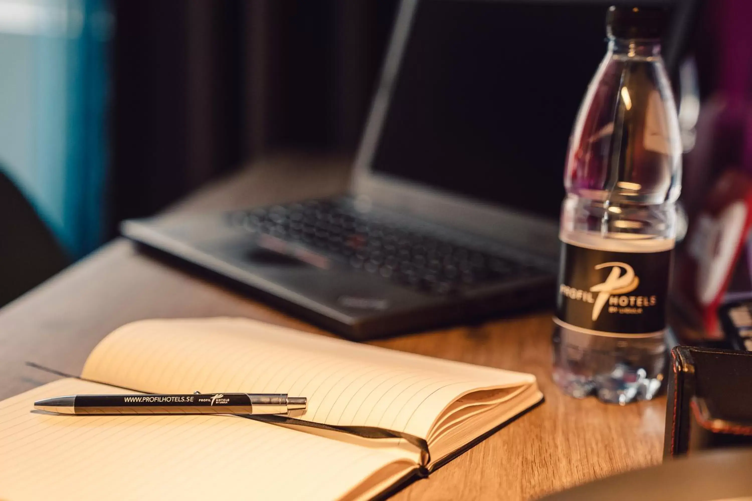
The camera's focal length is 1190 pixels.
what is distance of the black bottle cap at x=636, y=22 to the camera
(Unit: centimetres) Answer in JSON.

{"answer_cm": 58.8}

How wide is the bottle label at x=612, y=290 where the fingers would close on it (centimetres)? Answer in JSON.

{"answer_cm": 5.3}

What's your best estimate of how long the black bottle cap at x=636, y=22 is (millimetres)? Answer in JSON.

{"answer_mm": 30}

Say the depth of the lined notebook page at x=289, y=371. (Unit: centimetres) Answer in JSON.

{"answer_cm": 57.5}

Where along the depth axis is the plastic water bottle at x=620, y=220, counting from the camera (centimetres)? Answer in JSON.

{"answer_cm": 65.5}

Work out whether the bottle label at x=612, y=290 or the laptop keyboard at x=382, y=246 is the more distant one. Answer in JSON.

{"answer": "laptop keyboard"}

